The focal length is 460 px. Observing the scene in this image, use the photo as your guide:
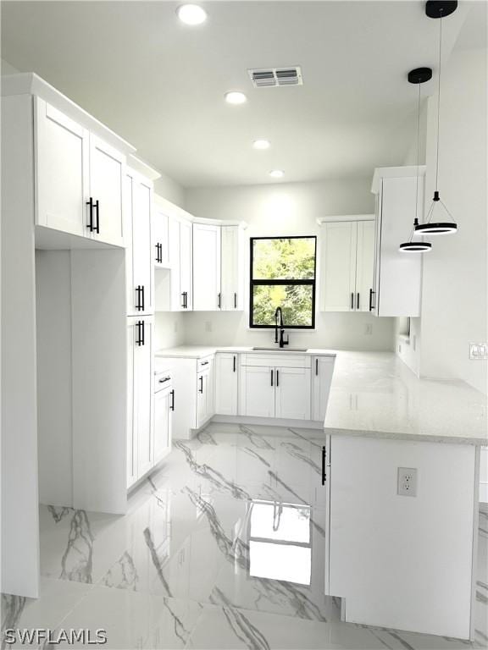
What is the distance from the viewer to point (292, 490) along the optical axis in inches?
136

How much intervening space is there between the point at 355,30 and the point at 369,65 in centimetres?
41

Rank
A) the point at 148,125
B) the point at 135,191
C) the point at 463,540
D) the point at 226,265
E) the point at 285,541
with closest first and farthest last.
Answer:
1. the point at 463,540
2. the point at 285,541
3. the point at 135,191
4. the point at 148,125
5. the point at 226,265

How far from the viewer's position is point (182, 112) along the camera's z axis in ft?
11.9

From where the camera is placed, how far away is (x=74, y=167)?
94.8 inches

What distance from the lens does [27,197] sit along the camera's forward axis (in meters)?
2.12

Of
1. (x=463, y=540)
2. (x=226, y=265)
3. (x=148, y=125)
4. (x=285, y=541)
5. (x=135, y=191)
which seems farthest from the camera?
(x=226, y=265)

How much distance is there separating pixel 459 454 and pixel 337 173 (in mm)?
4044

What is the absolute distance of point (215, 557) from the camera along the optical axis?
2.52 meters

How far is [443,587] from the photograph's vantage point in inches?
74.5

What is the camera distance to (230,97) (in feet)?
11.0

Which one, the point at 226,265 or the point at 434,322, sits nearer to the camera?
the point at 434,322

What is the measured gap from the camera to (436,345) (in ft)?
10.9

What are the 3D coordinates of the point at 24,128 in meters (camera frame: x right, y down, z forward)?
(-1.01, -0.90, 2.11)

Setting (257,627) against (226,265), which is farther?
(226,265)

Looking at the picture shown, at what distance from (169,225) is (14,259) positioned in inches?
101

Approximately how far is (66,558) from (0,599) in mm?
394

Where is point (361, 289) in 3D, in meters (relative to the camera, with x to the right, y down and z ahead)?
(1.33, -0.40, 5.20)

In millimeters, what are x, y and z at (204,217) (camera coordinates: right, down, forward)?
(-508, -1394, 5918)

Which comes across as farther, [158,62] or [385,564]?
[158,62]

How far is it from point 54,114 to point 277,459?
10.5 feet

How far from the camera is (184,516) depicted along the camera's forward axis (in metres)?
3.01

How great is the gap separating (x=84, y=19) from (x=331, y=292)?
3.66 meters
